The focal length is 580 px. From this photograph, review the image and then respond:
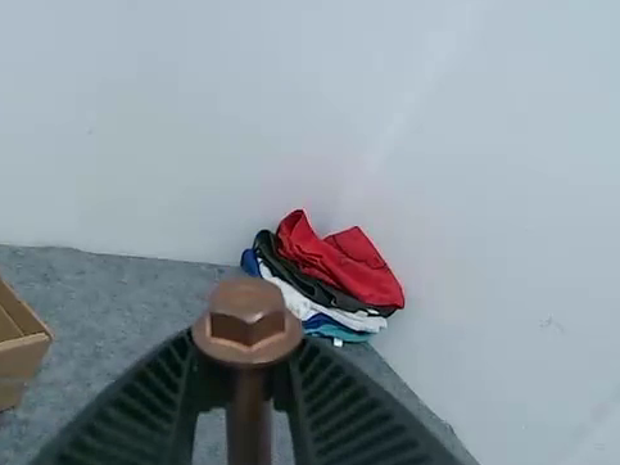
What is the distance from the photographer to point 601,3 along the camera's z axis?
0.672 m

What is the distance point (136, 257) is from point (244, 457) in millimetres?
565

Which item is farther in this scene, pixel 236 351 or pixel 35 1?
pixel 35 1

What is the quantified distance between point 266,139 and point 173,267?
7.55 inches

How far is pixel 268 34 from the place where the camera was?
0.615 m

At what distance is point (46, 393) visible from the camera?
16.59 inches

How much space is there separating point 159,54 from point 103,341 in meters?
0.271

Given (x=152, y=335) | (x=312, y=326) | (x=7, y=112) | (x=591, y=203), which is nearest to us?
(x=7, y=112)

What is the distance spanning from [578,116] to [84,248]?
0.572 meters

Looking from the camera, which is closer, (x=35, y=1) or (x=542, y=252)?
(x=35, y=1)

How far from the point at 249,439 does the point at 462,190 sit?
2.242 feet

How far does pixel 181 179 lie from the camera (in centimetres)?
65.0

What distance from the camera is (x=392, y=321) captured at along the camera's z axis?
0.824m

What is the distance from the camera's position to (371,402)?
9.9 cm

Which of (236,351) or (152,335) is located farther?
(152,335)

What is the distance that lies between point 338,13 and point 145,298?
0.383 metres

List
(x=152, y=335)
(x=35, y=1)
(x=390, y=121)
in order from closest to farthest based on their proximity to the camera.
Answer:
(x=35, y=1) → (x=152, y=335) → (x=390, y=121)

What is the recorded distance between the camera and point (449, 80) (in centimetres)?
78.9

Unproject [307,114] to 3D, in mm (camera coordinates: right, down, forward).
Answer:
(-3, -147, 727)

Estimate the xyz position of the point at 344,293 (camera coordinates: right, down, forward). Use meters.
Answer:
(0.046, 0.081, 0.775)

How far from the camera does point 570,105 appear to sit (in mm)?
687

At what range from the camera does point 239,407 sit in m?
0.121

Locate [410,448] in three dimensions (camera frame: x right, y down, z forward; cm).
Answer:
(1.5, 3.3, 9.0)
